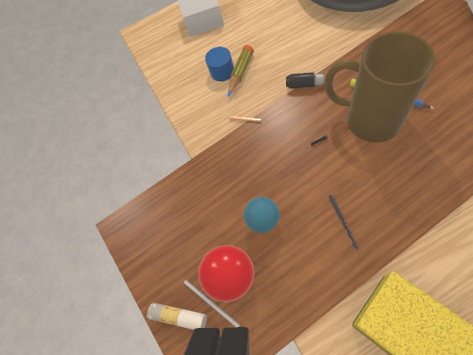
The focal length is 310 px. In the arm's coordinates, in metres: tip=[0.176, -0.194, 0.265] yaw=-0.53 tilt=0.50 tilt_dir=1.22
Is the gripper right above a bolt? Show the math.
Bolt: at (319, 140)
Where the gripper would land: (274, 329)
Gap right in the picture: about 0.069 m
Gap up in the picture: about 0.234 m
Picture right, in the arm's axes = (cos(yaw), sin(yaw)) = (cos(-0.53), sin(-0.53)) = (0.863, -0.506)
Picture up, in the arm's axes = (-sin(yaw), cos(yaw)) = (0.506, 0.863)
Move = gap right * picture right + gap up * picture up = 0.069 * (0.863, -0.506) + 0.234 * (0.506, 0.863) = (0.178, 0.167) m
Target = tip + move = (0.176, -0.194) + (0.178, 0.167) = (0.354, -0.027) m
Length of the move = sqrt(0.178^2 + 0.167^2) = 0.244 m
Lined up (within 0.02 m)? 0.244 >= 0.02, so no
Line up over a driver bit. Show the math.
Driver bit: at (211, 304)
Where the gripper would land: (274, 329)
Gap right in the picture: about -0.071 m
Gap up in the picture: about 0.028 m
Picture right, in the arm's axes = (cos(yaw), sin(yaw)) = (cos(-0.53), sin(-0.53)) = (0.863, -0.506)
Picture up, in the arm's axes = (-sin(yaw), cos(yaw)) = (0.506, 0.863)
Move = gap right * picture right + gap up * picture up = -0.071 * (0.863, -0.506) + 0.028 * (0.506, 0.863) = (-0.047, 0.060) m
Target = tip + move = (0.176, -0.194) + (-0.047, 0.060) = (0.129, -0.134) m
Length of the move = sqrt((-0.047)^2 + 0.060^2) = 0.076 m
Already lined up (within 0.02 m)? 0.076 >= 0.02, so no
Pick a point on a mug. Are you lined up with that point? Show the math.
Mug: at (381, 97)
Where the gripper would land: (274, 329)
Gap right in the picture: about 0.129 m
Gap up in the picture: about 0.231 m
Picture right, in the arm's axes = (cos(yaw), sin(yaw)) = (cos(-0.53), sin(-0.53)) = (0.863, -0.506)
Picture up, in the arm's axes = (-sin(yaw), cos(yaw)) = (0.506, 0.863)
Move = gap right * picture right + gap up * picture up = 0.129 * (0.863, -0.506) + 0.231 * (0.506, 0.863) = (0.228, 0.134) m
Target = tip + move = (0.176, -0.194) + (0.228, 0.134) = (0.404, -0.060) m
Length of the move = sqrt(0.228^2 + 0.134^2) = 0.264 m
Lined up (within 0.02 m)? 0.264 >= 0.02, so no
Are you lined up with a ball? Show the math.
Ball: at (226, 273)
Where the gripper would land: (274, 329)
Gap right in the picture: about -0.043 m
Gap up in the picture: about 0.055 m
Picture right, in the arm's axes = (cos(yaw), sin(yaw)) = (cos(-0.53), sin(-0.53)) = (0.863, -0.506)
Picture up, in the arm's axes = (-sin(yaw), cos(yaw)) = (0.506, 0.863)
Move = gap right * picture right + gap up * picture up = -0.043 * (0.863, -0.506) + 0.055 * (0.506, 0.863) = (-0.009, 0.069) m
Target = tip + move = (0.176, -0.194) + (-0.009, 0.069) = (0.167, -0.125) m
Length of the move = sqrt((-0.009)^2 + 0.069^2) = 0.070 m
Lined up (within 0.02 m)? 0.070 >= 0.02, so no
